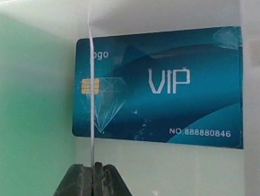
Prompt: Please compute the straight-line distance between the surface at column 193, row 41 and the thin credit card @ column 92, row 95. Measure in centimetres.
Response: 5.8 cm.

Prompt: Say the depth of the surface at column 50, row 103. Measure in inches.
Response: 7.1 in.

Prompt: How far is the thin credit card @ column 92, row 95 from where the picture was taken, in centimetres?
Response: 18.4 cm.

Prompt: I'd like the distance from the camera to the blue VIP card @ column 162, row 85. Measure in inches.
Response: 6.7 in.

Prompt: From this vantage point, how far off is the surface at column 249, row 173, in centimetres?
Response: 10.2 cm.

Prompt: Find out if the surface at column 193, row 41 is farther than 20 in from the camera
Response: No.

